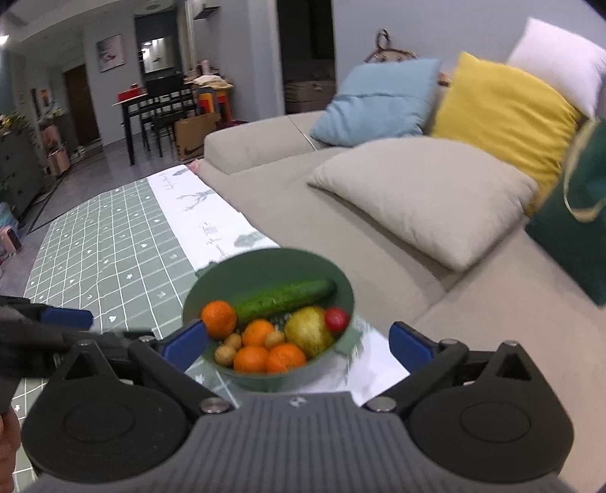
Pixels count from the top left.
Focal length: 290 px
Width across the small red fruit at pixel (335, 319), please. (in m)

About 0.026 m.

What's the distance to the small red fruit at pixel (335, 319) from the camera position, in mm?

291 mm from the camera.

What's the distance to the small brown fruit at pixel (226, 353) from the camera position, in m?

Around 0.309 m.

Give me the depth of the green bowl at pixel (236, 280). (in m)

It's 0.383 m away.

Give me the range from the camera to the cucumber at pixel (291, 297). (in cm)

Around 34.5 cm.

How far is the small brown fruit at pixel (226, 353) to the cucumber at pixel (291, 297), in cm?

That's roughly 10.4 cm.

